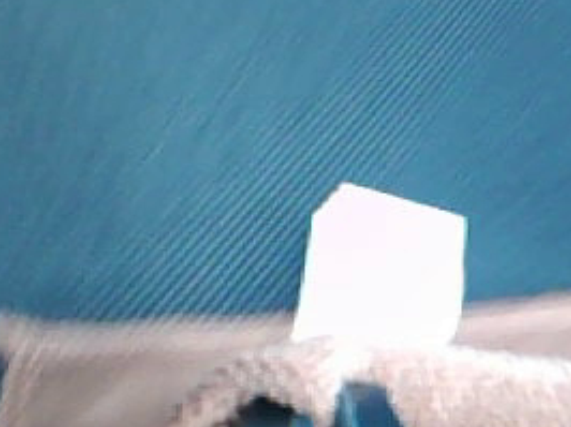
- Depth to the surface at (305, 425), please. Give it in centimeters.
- It's roughly 10.6 centimeters from the lens.
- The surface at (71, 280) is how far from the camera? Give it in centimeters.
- Depth: 19.3 centimeters.
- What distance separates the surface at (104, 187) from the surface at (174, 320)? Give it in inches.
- roughly 1.2 inches
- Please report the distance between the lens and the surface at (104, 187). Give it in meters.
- Looks like 0.205 meters.
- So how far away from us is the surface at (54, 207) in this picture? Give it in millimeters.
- About 200 millimeters.
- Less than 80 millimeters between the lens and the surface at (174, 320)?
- No
